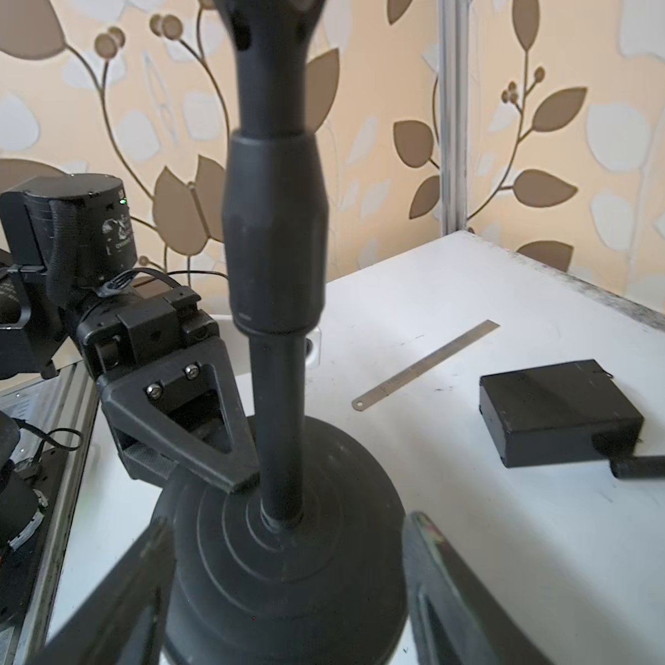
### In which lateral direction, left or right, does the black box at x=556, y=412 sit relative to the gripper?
right

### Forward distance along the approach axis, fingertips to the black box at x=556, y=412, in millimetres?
191 mm

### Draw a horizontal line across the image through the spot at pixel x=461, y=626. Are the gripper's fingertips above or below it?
above

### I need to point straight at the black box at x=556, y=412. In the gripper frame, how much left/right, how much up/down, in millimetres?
right by 230 mm, then down by 114 mm

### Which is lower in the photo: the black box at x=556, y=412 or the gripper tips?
the gripper tips

